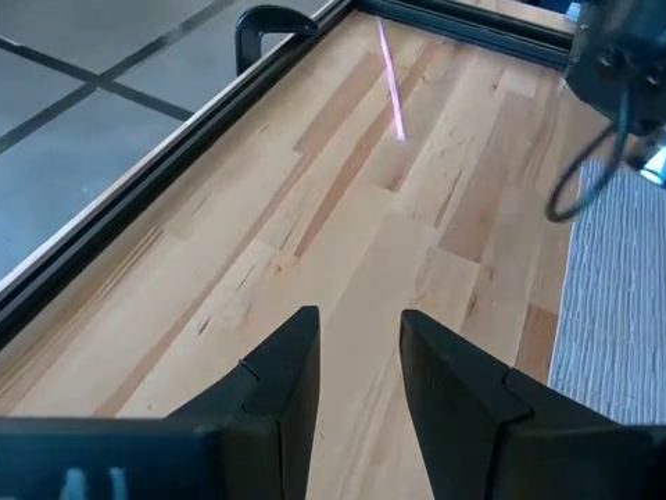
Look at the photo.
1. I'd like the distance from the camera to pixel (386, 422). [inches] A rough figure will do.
11
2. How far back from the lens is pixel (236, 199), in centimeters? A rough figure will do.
40
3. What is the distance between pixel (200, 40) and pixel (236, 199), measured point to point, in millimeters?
2179
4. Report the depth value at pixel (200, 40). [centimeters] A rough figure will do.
225
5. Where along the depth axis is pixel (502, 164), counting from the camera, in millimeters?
466
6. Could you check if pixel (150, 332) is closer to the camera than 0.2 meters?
no
